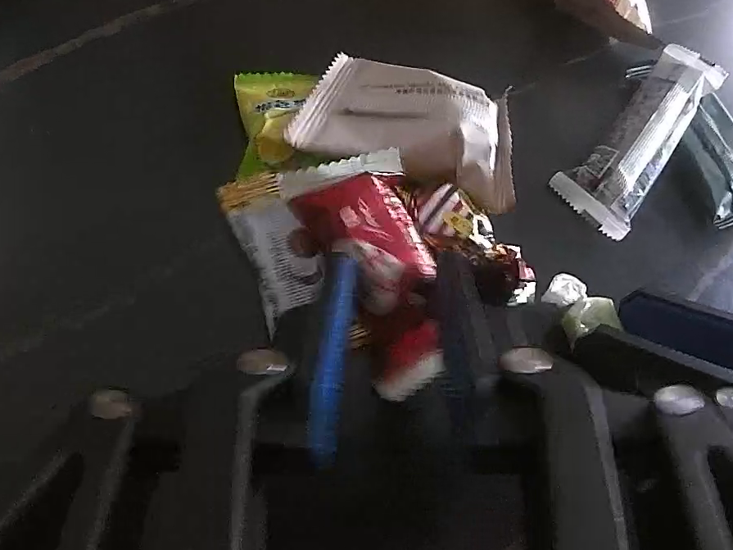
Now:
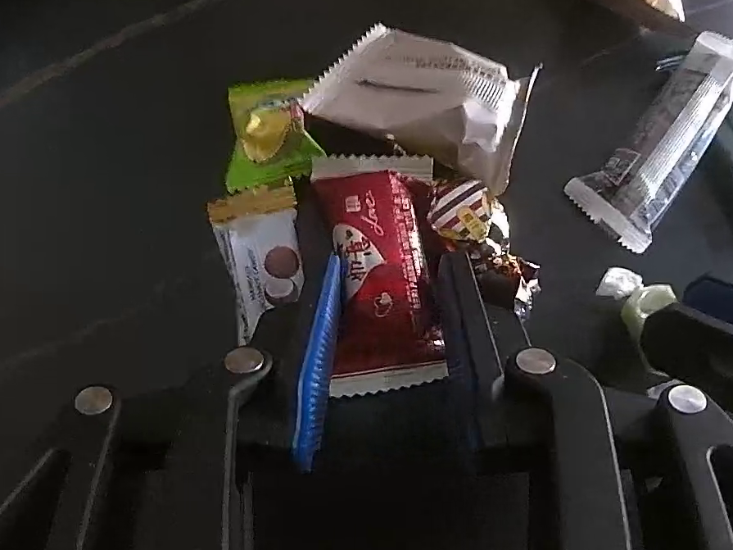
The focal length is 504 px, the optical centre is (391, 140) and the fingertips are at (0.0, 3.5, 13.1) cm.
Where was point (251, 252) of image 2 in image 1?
[271, 236]
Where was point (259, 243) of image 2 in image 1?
[279, 227]
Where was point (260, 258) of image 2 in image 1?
[282, 241]
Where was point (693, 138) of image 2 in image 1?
[663, 138]
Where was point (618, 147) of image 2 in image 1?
[598, 144]
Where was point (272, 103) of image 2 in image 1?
[279, 103]
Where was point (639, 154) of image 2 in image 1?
[617, 151]
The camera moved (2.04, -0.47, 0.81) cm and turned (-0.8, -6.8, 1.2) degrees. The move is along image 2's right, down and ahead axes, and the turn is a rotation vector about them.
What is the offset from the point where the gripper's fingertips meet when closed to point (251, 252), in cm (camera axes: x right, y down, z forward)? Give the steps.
In image 1: (271, 236)
Lens distortion: small
Corrected for the turn = (271, 236) rotated by (0.8, 6.8, -1.2) degrees = (335, 229)
Disparity in x = 335 - 251 = 84 px
Pixels from centre = 335 - 391 = -56 px
Depth = (focal length × move right - pixels from centre × move ahead) / disparity = (504 × 2.04 - (-56) × 0.81) / 84 = (1028.16 - (-45.36)) / 84 = 1073.52 / 84 = 12.8 cm
Right of the camera ≈ -3.7 cm
Down from the camera ≈ 3.0 cm
From the fingertips = (right, down, depth) - fingertips = (-3.7, 3.0, 12.8) - (0.0, 3.5, 13.1) = (-3.7, -0.5, -0.3) cm
Between the fingers? maybe
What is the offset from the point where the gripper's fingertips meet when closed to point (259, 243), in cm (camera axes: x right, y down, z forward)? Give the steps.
In image 1: (279, 227)
Lens distortion: small
Corrected for the turn = (279, 227) rotated by (0.8, 6.8, -1.2) degrees = (342, 220)
Disparity in x = 342 - 259 = 83 px
Pixels from centre = 342 - 391 = -49 px
Depth = (focal length × move right - pixels from centre × move ahead) / disparity = (504 × 2.04 - (-49) × 0.81) / 83 = (1028.16 - (-39.69)) / 83 = 1067.85 / 83 = 12.9 cm
Right of the camera = (x - centre x) × depth / focal length = (259 - 391) × 12.9 / 504 = -3.4 cm
Down from the camera = (y - centre y) × depth / focal length = (243 - 140) × 12.9 / 504 = 2.6 cm
From the fingertips = (right, down, depth) - fingertips = (-3.4, 2.6, 12.9) - (0.0, 3.5, 13.1) = (-3.4, -0.9, -0.2) cm
Between the fingers? maybe
